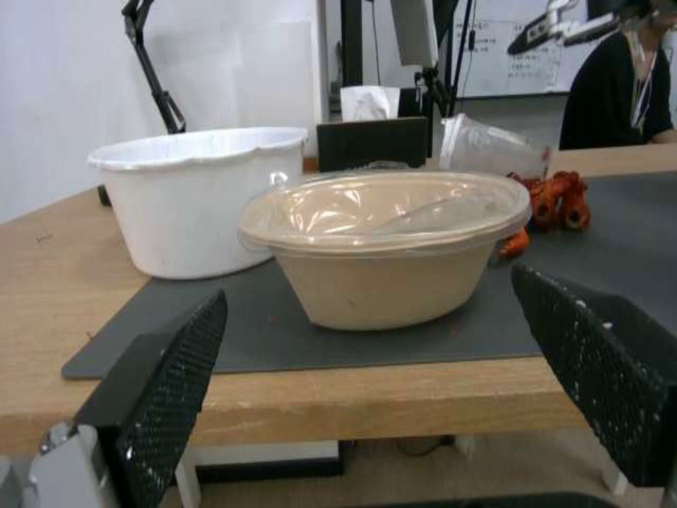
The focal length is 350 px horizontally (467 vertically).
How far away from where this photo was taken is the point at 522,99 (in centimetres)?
248.1

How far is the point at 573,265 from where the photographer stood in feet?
1.021

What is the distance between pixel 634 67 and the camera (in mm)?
1570

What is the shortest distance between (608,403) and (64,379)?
287mm

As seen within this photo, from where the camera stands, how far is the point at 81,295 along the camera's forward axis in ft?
1.060

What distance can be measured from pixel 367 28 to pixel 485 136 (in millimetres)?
2220

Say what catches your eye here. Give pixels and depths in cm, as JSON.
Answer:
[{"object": "beige bowl", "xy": [384, 248], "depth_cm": 17.9}]

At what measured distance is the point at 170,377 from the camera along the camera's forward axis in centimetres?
8.1

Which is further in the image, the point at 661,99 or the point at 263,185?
the point at 661,99

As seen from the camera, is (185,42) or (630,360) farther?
(185,42)

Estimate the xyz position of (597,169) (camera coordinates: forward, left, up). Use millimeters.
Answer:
(623, -476, 122)

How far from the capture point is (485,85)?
242.9 cm

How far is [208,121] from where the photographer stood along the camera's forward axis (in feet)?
2.572

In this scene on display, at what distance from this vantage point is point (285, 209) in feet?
0.902

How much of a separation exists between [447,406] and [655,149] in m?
0.884

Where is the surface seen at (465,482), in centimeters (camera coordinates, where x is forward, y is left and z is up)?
(105.6, -39.4, -52.1)

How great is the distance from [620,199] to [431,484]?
83.6 centimetres

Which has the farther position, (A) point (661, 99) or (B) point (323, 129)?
(A) point (661, 99)
